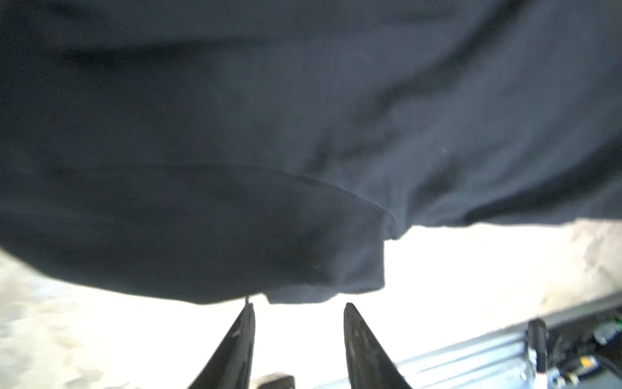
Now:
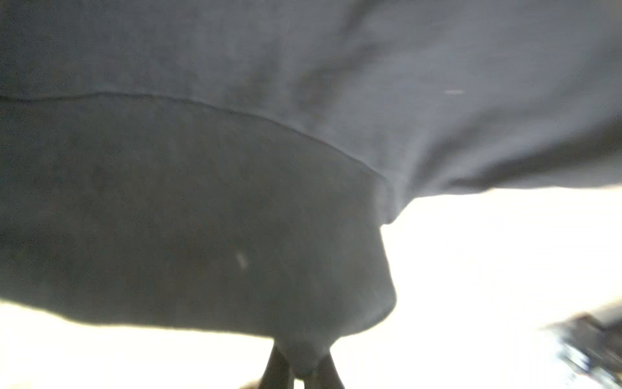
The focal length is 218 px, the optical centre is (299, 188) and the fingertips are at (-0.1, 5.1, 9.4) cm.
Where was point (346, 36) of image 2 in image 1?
[376, 122]
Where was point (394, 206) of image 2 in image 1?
[397, 229]
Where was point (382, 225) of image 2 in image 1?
[387, 240]
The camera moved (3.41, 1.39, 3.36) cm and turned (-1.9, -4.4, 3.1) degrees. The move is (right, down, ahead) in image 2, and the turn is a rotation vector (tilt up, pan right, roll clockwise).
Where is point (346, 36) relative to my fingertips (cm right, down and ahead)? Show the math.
Same point in image 1: (376, 122)
Lens distortion: small
Corrected for the turn = (376, 122) rotated by (1.9, 4.4, -3.1) degrees = (392, 107)
Parallax in y = 107 − 36 = 71 px
Pixels from centre = 107 − 188 = -81 px
Depth = (focal length × move down − pixels from centre × move ahead) / parallax = (218 × 1.39 − (-81) × 3.36) / 71 = (303.02 − (-272.16)) / 71 = 575.18 / 71 = 8.1 cm
Right of the camera ≈ 1.8 cm
Down from the camera ≈ -5.3 cm
Offset = (right, down, depth) − fingertips = (1.8, -5.3, 8.1) − (-0.1, 5.1, 9.4) = (1.9, -10.4, -1.3) cm
Between the fingers? no
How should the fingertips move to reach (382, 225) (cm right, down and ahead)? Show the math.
Same point in image 1: (387, 240)
Lens distortion: small
Corrected for the turn = (387, 240) rotated by (1.9, 4.4, -3.1) degrees = (409, 229)
Parallax in x = 409 − 382 = 27 px
Pixels from centre = 409 − 299 = 110 px
Depth = (focal length × move right − pixels from centre × move ahead) / parallax = (218 × 3.41 − 110 × 3.36) / 27 = (743.38 − 369.6) / 27 = 373.78 / 27 = 13.8 cm
Right of the camera = (x − centre x) × depth / focal length = (382 − 299) × 13.8 / 218 = 5.3 cm
Down from the camera = (y − centre y) × depth / focal length = (225 − 188) × 13.8 / 218 = 2.3 cm
Offset = (right, down, depth) − fingertips = (5.3, 2.3, 13.8) − (-0.1, 5.1, 9.4) = (5.4, -2.8, 4.4) cm
Between the fingers? no
